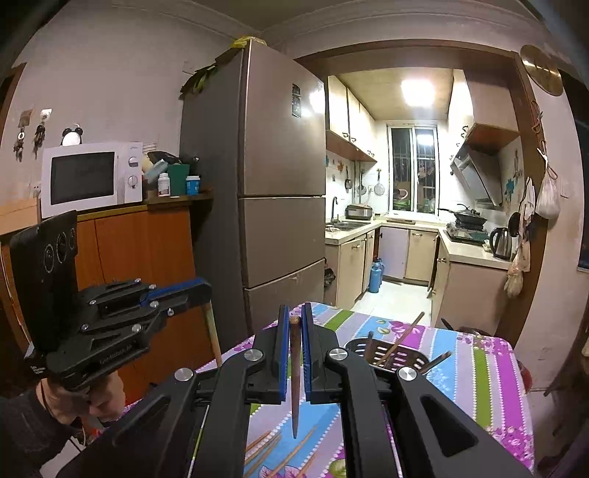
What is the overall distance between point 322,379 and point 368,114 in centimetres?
320.1

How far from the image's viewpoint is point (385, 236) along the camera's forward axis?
9.113 ft

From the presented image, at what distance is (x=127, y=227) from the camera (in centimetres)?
64.7

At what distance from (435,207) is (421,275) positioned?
1.061m

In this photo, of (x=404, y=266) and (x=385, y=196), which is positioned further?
(x=385, y=196)

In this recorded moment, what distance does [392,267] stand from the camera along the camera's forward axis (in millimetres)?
2804

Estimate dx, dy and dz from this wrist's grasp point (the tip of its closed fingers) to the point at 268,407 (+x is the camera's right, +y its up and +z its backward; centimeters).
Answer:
(-4.9, -26.6, -23.0)

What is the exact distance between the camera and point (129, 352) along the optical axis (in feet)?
0.319

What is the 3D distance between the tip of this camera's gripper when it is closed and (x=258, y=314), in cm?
82.0

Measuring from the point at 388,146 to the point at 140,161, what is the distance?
10.522 feet

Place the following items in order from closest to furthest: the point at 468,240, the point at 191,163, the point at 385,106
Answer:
the point at 191,163
the point at 468,240
the point at 385,106

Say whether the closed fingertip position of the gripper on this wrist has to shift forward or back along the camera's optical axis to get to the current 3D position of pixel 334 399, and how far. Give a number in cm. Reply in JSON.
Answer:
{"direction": "back", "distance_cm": 6.3}

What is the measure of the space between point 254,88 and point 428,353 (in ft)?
3.422

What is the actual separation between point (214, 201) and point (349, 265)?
1.300 m

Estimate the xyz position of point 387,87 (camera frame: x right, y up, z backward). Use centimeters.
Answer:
(98.7, 171.6, -177.7)

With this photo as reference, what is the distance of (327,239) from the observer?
167.6 cm

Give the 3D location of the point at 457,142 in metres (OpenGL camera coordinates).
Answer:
(1.564, 1.030, -1.561)

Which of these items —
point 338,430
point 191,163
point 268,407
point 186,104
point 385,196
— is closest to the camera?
point 338,430

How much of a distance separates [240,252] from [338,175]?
90.84 inches

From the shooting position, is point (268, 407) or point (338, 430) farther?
point (268, 407)

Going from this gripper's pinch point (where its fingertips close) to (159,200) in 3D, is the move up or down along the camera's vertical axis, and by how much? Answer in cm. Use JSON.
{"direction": "up", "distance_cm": 21.7}

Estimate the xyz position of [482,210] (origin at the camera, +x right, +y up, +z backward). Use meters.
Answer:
(1.939, 0.412, -1.695)

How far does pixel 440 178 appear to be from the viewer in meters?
2.614

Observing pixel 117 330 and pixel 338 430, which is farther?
pixel 338 430

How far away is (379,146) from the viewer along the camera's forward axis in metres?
2.937

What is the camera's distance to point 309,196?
1066mm

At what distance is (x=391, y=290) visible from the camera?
8.467 ft
